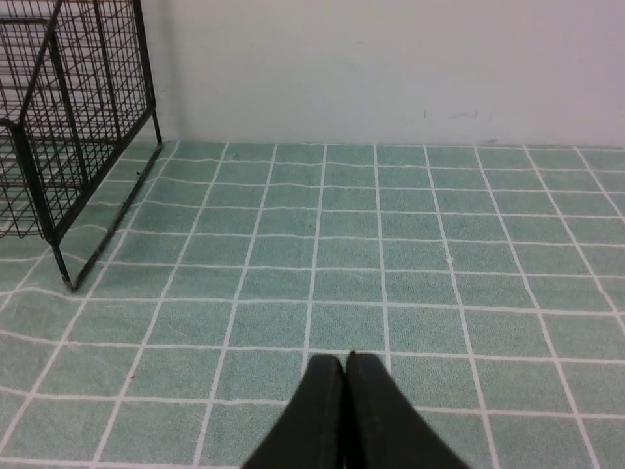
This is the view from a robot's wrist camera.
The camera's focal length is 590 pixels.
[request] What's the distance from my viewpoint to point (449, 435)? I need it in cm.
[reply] 32.2 cm
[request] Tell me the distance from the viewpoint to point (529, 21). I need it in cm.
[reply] 55.1 cm
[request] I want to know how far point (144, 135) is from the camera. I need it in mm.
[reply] 646 mm
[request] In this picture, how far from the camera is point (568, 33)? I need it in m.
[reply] 0.556 m
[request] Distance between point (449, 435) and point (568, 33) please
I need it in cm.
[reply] 41.4 cm
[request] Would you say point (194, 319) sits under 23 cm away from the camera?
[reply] No
